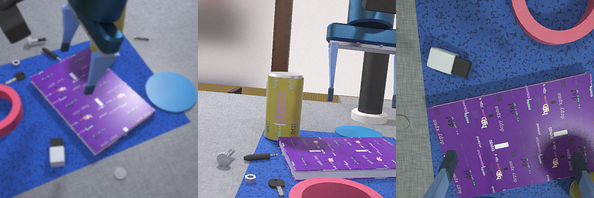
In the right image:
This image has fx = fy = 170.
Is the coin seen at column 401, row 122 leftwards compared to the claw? Yes.
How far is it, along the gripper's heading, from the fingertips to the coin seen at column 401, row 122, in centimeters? Looks like 8.6 cm.
